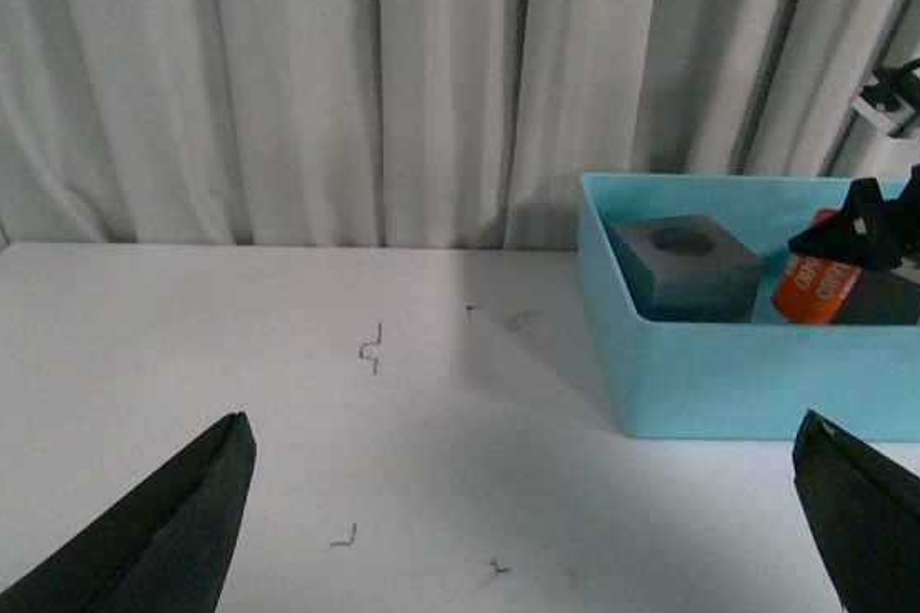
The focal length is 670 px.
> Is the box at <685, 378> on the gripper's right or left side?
Right.
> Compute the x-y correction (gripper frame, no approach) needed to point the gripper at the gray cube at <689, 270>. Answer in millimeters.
Right: 167 millimeters; down: 169 millimeters.
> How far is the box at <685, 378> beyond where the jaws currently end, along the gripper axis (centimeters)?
26 centimeters.
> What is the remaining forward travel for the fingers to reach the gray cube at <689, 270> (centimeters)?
35 centimeters.
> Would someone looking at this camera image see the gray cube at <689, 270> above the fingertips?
Yes.
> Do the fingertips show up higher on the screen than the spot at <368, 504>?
Yes.
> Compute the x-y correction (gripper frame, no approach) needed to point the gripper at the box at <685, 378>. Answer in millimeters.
Right: 141 millimeters; down: 196 millimeters.
